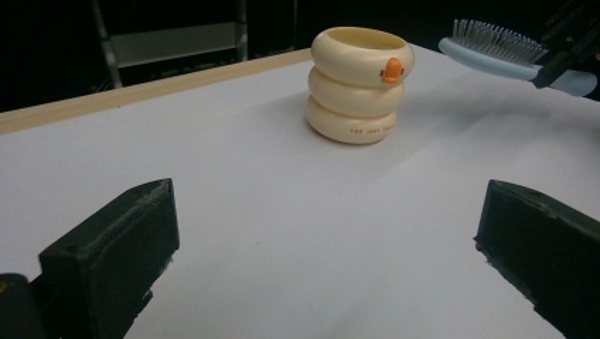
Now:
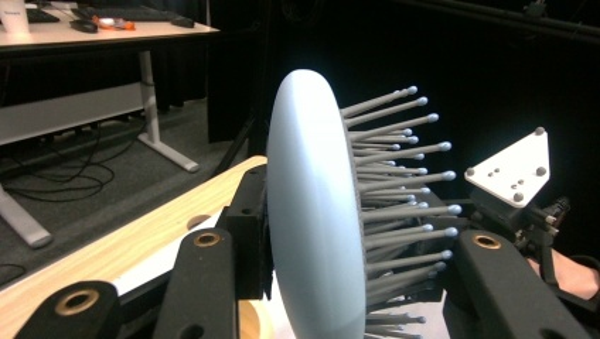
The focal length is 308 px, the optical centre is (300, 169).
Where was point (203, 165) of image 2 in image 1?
hidden
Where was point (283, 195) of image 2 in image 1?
moved
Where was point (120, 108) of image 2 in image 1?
[217, 44]
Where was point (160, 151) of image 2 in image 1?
hidden
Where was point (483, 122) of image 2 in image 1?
out of view
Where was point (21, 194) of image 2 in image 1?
hidden
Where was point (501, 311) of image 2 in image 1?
on the gripper
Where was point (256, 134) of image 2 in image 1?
hidden
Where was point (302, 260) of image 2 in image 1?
moved
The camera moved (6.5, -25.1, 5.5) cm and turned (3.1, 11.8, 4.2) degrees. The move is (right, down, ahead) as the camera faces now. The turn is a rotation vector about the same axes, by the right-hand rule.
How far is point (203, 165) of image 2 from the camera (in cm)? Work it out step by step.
Same point in image 1: hidden, so can't triangulate
Estimated depth ≈ 175.3 cm
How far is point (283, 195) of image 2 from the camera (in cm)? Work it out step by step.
Same point in image 1: it moved, so can't triangulate
Estimated depth ≈ 6.7 cm
